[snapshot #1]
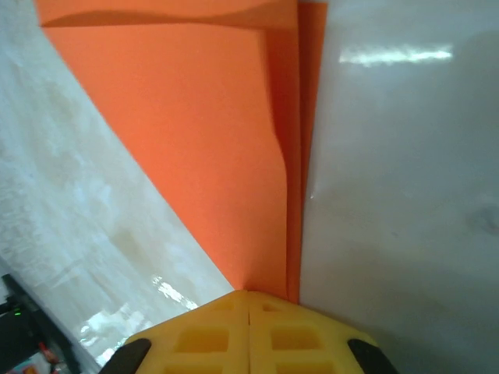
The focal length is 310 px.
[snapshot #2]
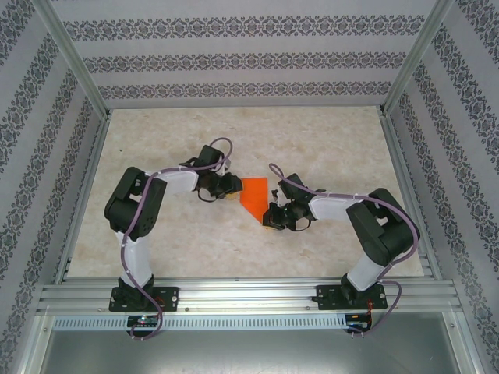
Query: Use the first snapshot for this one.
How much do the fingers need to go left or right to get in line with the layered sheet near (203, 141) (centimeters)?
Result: 1.2 centimeters left
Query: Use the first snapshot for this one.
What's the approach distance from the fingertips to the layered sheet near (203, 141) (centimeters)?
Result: 0.7 centimeters
